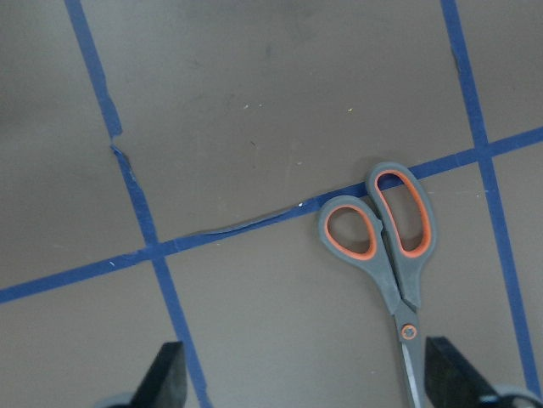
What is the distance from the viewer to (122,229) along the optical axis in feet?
0.899

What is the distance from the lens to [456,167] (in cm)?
27.4

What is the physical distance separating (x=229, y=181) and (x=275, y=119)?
53 millimetres

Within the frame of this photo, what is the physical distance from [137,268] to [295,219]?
11.7cm

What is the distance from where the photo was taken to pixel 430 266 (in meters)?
0.283

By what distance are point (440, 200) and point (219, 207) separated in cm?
15.5

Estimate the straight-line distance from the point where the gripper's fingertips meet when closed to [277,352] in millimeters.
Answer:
136

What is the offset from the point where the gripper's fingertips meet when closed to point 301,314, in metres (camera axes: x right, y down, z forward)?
(0.009, 0.020, 0.124)

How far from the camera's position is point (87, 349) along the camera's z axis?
283 millimetres

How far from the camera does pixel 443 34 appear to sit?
263 millimetres

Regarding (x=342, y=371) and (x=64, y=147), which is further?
(x=342, y=371)

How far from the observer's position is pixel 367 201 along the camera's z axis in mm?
277

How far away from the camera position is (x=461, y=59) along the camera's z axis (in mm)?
265

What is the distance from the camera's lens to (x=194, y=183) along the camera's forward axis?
27.1 cm

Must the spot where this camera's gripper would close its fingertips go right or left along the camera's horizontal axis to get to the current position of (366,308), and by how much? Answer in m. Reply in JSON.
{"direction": "right", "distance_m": 0.055}

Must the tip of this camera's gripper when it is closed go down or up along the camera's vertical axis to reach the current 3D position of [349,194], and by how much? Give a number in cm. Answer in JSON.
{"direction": "up", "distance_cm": 6.6}

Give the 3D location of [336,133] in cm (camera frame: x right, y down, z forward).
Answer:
(4.4, -4.9, 27.0)

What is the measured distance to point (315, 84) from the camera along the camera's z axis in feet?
0.871

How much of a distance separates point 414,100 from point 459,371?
19.7 centimetres

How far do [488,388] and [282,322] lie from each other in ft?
0.608

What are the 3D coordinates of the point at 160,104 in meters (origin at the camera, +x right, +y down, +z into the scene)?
(-0.075, -0.068, 0.265)

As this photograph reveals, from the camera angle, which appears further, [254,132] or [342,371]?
[342,371]

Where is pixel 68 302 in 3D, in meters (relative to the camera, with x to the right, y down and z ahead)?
(-0.145, 0.068, 0.279)

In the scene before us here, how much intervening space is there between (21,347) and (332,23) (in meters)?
0.314
